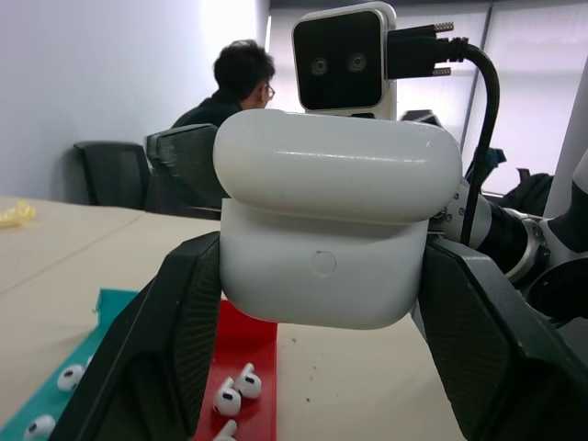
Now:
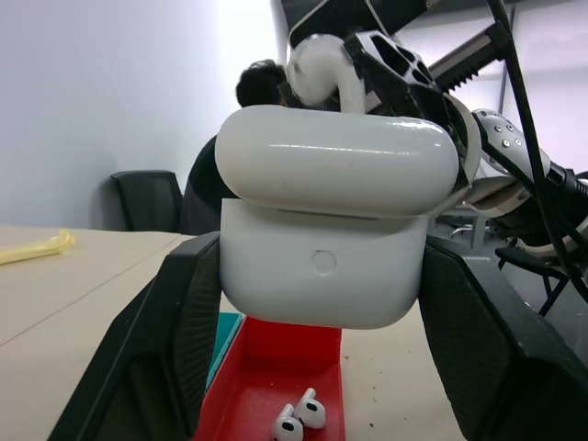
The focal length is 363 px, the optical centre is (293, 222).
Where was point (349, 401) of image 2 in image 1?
[287, 376]
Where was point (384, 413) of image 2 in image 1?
[316, 388]
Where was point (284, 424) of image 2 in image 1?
[224, 395]
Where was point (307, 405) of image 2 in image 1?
[245, 378]
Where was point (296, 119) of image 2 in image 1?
moved
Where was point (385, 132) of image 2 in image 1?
moved
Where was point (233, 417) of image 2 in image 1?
hidden
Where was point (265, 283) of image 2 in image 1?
moved
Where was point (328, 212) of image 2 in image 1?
moved
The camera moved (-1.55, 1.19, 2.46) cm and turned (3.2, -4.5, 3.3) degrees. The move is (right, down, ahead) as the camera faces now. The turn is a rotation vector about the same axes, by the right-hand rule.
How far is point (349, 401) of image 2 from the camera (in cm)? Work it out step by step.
Same point in image 1: (287, 376)
Lens distortion: small
Corrected for the turn = (287, 376) rotated by (-3.2, 4.5, -3.3) degrees = (325, 400)
Parallax in x = 325 - 349 = -24 px
Pixels from centre = 325 - 293 = 32 px
Depth = (focal length · move right - pixels from centre · move ahead) / parallax = (363 · (-1.55) - 32 · 2.46) / (-24) = (-562.65 - 78.72) / (-24) = -641.37 / (-24) = 26.7 cm
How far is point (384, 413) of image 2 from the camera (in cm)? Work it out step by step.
Same point in image 1: (316, 388)
Lens distortion: small
Corrected for the turn = (316, 388) rotated by (-3.2, 4.5, -3.3) degrees = (356, 412)
Parallax in x = 356 - 384 = -28 px
Pixels from centre = 356 - 293 = 63 px
Depth = (focal length · move right - pixels from centre · move ahead) / parallax = (363 · (-1.55) - 63 · 2.46) / (-28) = (-562.65 - 154.98) / (-28) = -717.63 / (-28) = 25.6 cm
